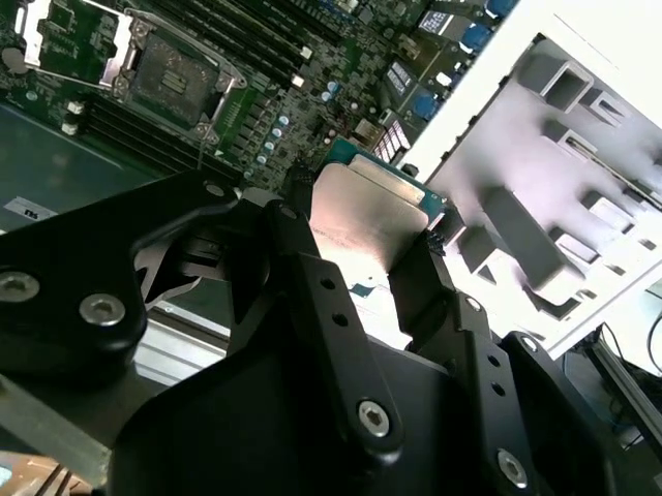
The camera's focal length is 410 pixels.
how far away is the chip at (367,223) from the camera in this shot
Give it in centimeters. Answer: approx. 14.5 cm
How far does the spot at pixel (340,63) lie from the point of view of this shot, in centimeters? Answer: approx. 32.8 cm
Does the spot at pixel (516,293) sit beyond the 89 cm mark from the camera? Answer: no
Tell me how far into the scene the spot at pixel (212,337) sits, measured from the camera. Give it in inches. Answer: approx. 20.4 in
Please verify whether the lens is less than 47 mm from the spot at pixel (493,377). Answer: no
